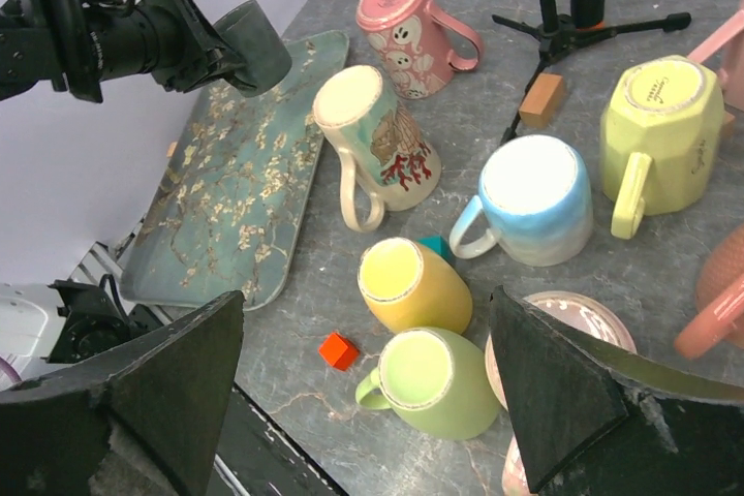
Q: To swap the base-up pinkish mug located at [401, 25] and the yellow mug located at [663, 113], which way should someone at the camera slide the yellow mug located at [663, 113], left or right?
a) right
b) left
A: b
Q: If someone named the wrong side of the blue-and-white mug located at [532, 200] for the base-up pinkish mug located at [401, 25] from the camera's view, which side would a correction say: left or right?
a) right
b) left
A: b
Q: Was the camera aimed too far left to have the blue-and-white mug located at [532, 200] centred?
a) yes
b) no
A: a
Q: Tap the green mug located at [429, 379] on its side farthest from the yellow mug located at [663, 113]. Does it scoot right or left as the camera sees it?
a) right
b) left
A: a
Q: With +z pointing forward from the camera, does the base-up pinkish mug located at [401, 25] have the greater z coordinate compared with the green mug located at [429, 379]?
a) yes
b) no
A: a
